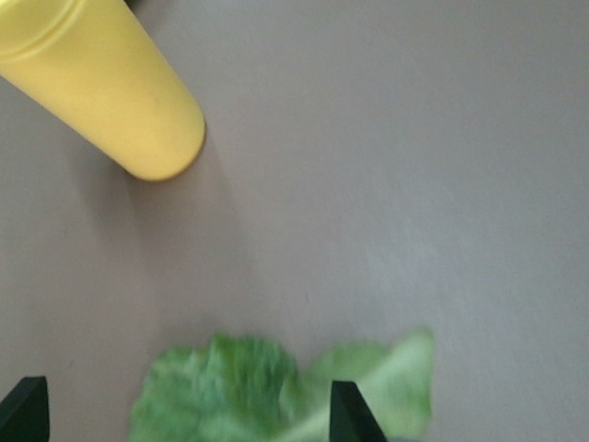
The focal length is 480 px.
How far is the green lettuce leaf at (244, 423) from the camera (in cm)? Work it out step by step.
Real span ≈ 15.3 cm
Edges: (130, 427), (427, 418)
Span in the image = √((427 - 130)² + (427 - 418)²) = 297 px
Distance = focal length × real span / span in the image = 480 × 15.3 / 297 = 24.7 cm
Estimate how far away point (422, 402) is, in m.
0.216
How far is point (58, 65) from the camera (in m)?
0.194
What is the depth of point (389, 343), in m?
0.244
